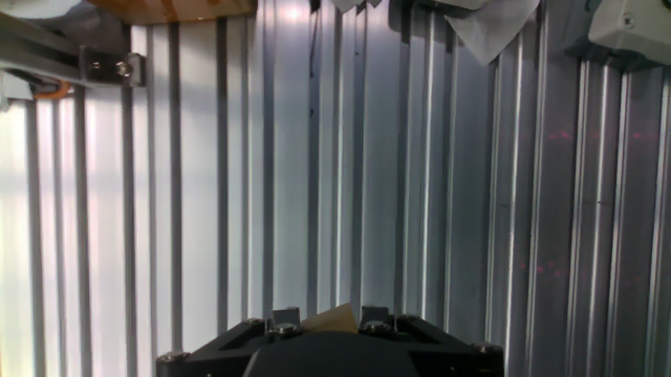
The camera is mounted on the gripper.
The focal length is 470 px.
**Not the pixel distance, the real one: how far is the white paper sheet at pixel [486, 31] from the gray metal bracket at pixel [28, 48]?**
It comes to 34.9cm.

